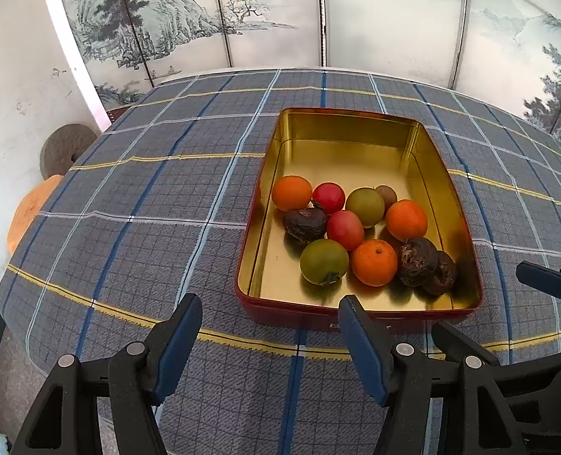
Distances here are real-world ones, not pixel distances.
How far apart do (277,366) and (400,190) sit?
21.5cm

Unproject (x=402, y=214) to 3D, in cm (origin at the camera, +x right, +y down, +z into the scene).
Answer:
(10.4, -1.1, 19.8)

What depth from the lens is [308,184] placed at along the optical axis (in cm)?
23.2

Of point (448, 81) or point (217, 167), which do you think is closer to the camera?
point (217, 167)

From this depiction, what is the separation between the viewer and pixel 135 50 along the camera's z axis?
933mm

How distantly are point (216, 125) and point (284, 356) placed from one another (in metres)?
0.33

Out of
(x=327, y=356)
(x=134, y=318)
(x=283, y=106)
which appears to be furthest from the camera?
(x=283, y=106)

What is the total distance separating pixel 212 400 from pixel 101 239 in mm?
218

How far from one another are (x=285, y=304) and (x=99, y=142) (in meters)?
0.49

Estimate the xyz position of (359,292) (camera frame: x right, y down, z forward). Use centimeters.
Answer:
(6.4, 5.2, 19.2)

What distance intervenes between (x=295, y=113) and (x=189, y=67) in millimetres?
1106

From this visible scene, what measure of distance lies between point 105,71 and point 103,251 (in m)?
1.50

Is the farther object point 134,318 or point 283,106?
point 283,106

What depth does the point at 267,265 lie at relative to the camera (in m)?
0.21

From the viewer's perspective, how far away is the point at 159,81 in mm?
1100

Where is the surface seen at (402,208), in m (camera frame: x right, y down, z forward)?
(0.105, -0.016, 0.200)

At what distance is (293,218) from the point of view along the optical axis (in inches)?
8.10

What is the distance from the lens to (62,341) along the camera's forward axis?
0.17 metres

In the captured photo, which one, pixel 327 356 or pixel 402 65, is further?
pixel 402 65

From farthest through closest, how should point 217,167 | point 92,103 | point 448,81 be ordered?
point 92,103 → point 448,81 → point 217,167

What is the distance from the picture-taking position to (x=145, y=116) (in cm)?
42.4

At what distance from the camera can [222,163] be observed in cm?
30.2

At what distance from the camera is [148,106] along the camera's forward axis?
457 mm
